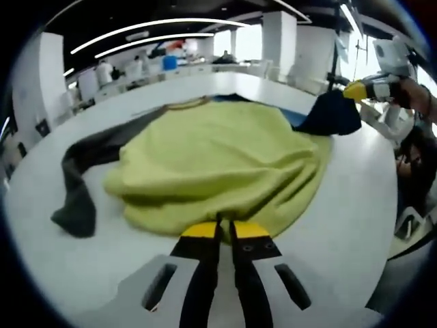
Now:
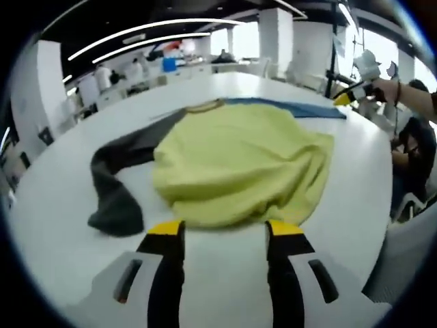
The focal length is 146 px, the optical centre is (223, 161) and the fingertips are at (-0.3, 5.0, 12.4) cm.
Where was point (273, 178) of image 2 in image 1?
[248, 183]
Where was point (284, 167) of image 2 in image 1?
[264, 173]
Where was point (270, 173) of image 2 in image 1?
[245, 178]
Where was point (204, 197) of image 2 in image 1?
[161, 202]
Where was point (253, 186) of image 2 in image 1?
[222, 191]
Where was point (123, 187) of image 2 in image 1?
[84, 186]
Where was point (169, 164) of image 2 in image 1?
[129, 164]
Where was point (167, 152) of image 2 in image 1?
[131, 151]
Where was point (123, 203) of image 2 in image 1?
[80, 203]
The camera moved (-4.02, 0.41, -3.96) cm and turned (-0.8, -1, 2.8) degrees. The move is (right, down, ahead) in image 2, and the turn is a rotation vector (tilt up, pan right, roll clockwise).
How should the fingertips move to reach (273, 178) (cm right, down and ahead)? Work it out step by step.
Match in image 1: (248, 183)
Lens distortion: too large to triangulate
Depth ≈ 17.4 cm
Right of the camera ≈ 6.2 cm
Down from the camera ≈ 2.1 cm
Offset = (right, down, depth) - fingertips = (6.2, 2.1, 17.4) - (-0.3, 5.0, 12.4) = (6.5, -2.9, 5.0) cm
Would the fingertips close on that exact spot? no
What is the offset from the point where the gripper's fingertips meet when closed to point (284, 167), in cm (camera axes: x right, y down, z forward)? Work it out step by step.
Match in image 1: (264, 173)
Lens distortion: too large to triangulate
Depth ≈ 17.8 cm
Right of the camera ≈ 7.9 cm
Down from the camera ≈ 0.9 cm
Offset = (right, down, depth) - fingertips = (7.9, 0.9, 17.8) - (-0.3, 5.0, 12.4) = (8.2, -4.1, 5.4) cm
Would the fingertips close on that exact spot? no
